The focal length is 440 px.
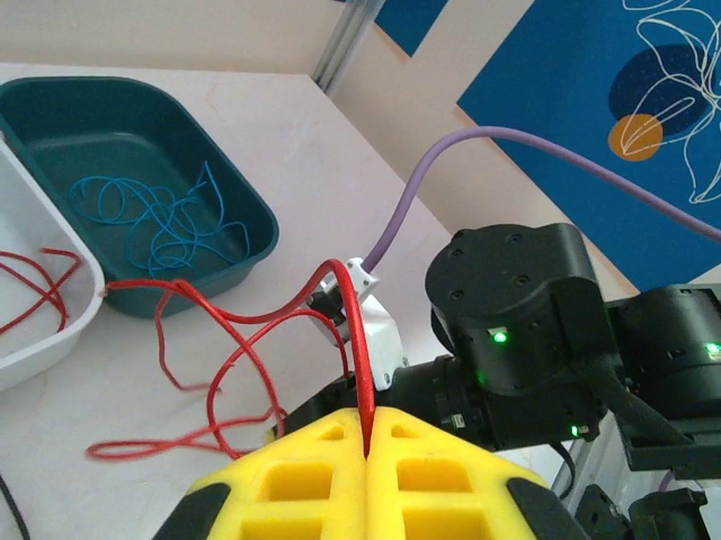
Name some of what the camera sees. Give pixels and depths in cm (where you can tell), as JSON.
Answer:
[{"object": "red cable", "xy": [358, 338]}, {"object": "teal bin", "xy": [242, 208], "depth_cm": 44.1}]

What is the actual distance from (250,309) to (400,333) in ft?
0.579

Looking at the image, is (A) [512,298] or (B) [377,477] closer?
(B) [377,477]

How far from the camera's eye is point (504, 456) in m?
0.477

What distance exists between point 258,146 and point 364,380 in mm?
554

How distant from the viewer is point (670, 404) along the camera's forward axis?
189mm

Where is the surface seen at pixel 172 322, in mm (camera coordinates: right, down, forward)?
(-162, 46, 381)

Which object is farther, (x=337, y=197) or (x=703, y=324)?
(x=337, y=197)

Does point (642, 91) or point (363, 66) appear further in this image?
point (363, 66)

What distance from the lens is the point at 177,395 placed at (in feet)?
1.136

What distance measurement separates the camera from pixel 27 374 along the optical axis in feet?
0.940

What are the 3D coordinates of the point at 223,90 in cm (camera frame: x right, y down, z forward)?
(-19.5, -25.4, 62.6)

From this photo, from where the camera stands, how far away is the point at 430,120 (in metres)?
0.739

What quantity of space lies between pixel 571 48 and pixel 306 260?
45.5 cm

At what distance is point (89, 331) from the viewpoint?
13.43 inches

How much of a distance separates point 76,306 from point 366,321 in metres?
0.229

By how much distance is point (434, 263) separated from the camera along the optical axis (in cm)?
21.1

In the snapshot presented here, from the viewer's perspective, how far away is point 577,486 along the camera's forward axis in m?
0.493
